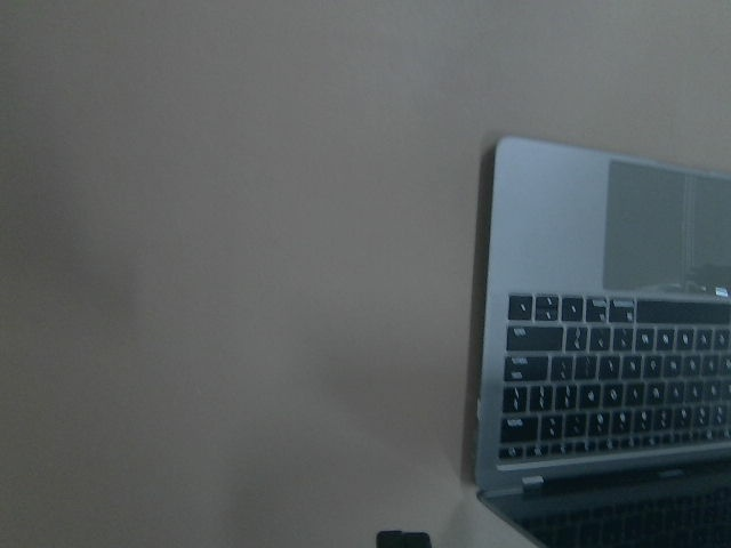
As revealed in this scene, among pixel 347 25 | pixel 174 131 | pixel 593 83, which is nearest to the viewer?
pixel 174 131

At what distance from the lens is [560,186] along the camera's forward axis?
326mm

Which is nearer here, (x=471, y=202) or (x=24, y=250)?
(x=24, y=250)

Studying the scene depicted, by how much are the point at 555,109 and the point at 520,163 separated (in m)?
0.050

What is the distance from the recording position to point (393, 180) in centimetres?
29.6

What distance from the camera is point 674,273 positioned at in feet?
1.200

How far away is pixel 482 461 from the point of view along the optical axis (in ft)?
1.038

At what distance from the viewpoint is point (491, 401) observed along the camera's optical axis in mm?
317

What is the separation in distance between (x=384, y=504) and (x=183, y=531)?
111 millimetres

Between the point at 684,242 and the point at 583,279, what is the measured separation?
96mm

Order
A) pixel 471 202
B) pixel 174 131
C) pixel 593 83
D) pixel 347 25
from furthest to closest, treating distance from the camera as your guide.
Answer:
pixel 593 83 → pixel 471 202 → pixel 347 25 → pixel 174 131

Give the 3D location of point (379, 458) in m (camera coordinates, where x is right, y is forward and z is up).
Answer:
(0.008, 0.305, -0.104)

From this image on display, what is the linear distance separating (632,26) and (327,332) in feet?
0.953

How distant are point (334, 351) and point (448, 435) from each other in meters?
0.092

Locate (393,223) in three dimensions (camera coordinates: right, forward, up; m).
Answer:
(0.015, 0.298, 0.030)

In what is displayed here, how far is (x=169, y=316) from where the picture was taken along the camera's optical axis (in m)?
0.256

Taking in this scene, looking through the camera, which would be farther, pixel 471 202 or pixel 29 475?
pixel 471 202

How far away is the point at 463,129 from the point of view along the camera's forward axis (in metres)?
0.309

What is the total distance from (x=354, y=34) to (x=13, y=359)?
8.97 inches

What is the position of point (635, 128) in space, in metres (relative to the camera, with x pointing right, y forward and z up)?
(0.182, 0.359, 0.101)

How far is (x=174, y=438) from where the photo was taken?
261 millimetres

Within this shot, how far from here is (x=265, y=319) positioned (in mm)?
274

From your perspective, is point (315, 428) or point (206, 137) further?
point (315, 428)
